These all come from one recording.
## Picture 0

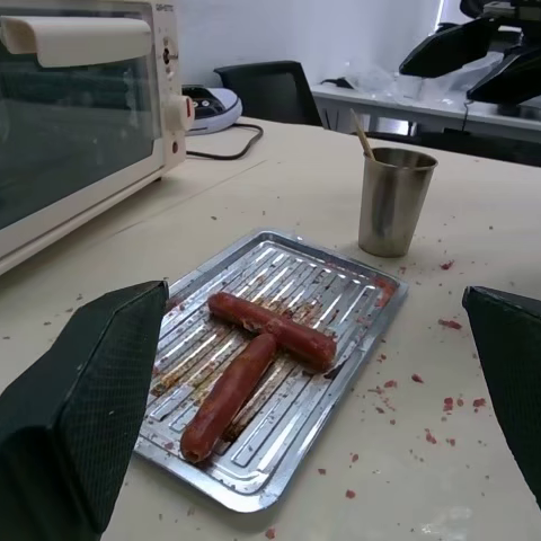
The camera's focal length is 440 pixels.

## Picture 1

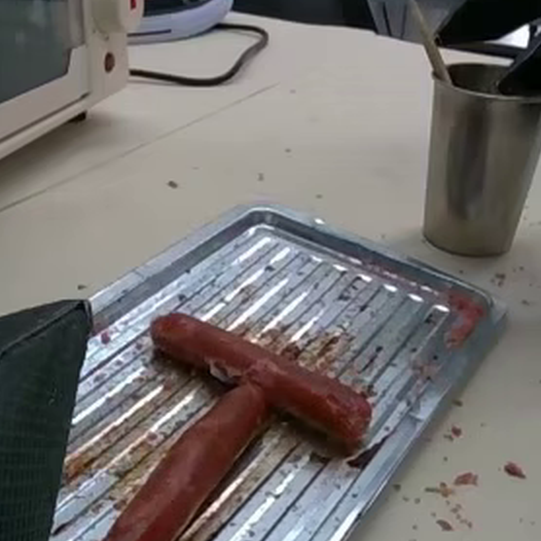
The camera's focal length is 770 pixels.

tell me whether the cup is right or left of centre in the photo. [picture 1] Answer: right
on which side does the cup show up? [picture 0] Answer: right
